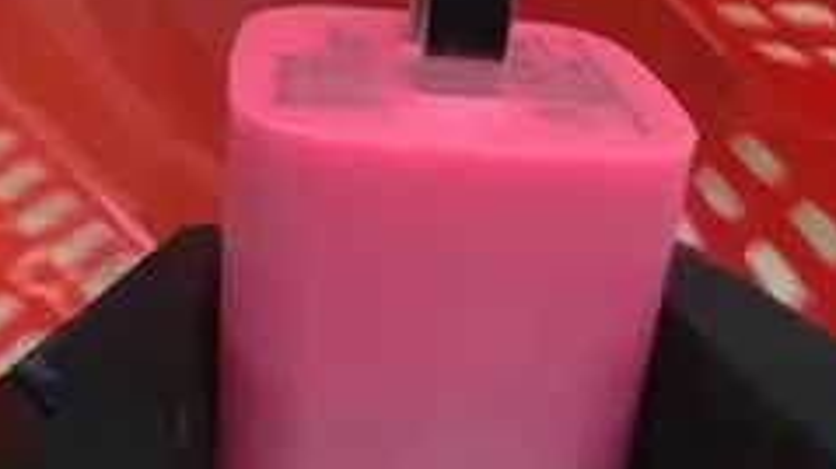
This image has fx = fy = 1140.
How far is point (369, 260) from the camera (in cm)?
8.4
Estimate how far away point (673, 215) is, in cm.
8.5
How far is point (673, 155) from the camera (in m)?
0.083
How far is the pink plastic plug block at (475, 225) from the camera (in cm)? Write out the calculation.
Real span ≈ 3.4 cm
Edge pixels: (226, 215), (676, 234)
Apparent span = √((676 − 226)² + (234 − 215)²) = 450 px
Depth = focal length × real span / apparent span = 1140 × 3.4 / 450 = 8.6 cm
